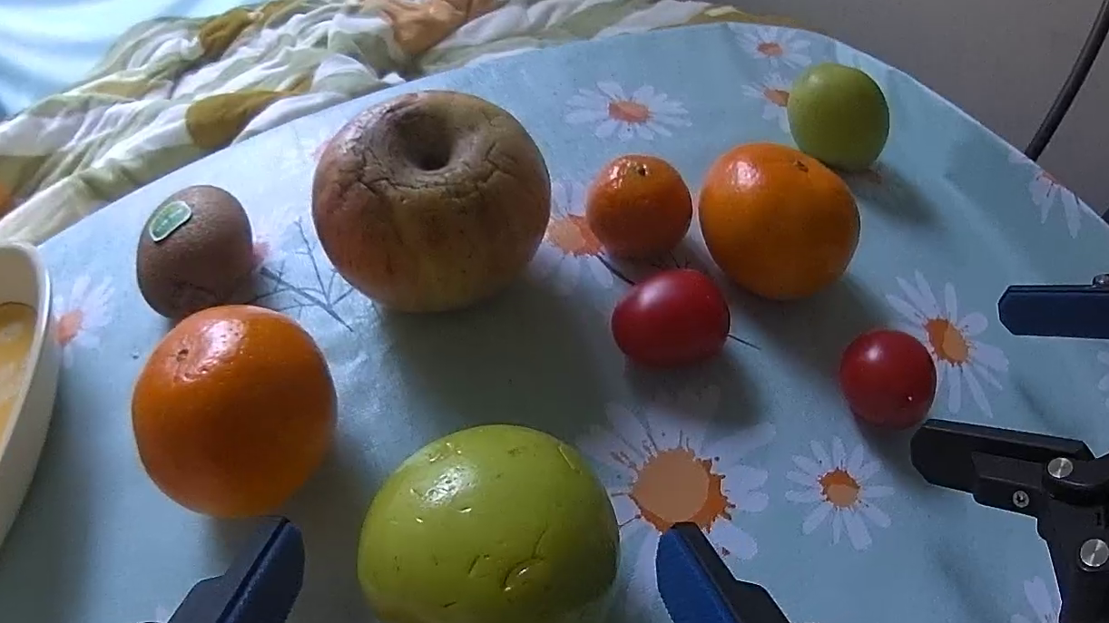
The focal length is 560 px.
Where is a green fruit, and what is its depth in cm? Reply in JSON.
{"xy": [488, 542], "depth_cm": 9.5}
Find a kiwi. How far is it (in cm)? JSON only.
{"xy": [196, 243], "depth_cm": 17.5}
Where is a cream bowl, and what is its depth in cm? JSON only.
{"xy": [20, 276], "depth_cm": 19.6}
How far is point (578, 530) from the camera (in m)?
0.10
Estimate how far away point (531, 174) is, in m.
0.15
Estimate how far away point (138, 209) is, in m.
0.25
